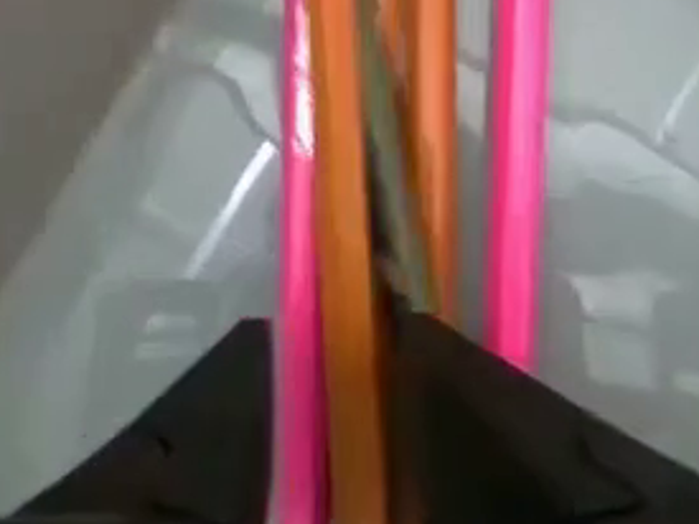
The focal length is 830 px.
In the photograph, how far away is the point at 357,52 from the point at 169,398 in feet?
0.182

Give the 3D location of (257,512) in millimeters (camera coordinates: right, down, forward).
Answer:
(-9, 24, 80)

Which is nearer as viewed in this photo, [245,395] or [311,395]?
[245,395]

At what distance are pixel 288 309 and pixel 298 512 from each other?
2.9cm

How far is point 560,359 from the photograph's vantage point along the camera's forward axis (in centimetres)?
13.2

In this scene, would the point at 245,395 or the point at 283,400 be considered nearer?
the point at 245,395

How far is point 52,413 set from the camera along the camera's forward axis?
0.137 meters

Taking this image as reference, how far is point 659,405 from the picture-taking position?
5.19 inches

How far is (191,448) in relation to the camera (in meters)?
0.068

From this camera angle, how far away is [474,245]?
0.126 meters

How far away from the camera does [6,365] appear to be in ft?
0.450

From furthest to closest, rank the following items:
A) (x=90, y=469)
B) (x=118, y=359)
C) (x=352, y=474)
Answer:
1. (x=118, y=359)
2. (x=352, y=474)
3. (x=90, y=469)

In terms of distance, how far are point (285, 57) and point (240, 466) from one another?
7.0 centimetres

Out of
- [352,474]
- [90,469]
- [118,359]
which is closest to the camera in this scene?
[90,469]

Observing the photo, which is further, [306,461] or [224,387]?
[306,461]

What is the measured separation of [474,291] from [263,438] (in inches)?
2.12

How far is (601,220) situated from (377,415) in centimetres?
4.8

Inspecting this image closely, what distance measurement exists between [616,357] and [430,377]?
0.052 m

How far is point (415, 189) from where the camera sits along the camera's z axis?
116 millimetres

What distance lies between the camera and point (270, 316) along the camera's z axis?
0.134 meters

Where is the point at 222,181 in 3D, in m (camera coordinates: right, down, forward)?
(-0.021, -0.013, 0.134)

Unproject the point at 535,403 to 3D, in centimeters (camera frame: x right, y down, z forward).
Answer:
(1.7, 1.3, 8.1)

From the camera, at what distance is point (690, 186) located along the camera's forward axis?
0.130 meters
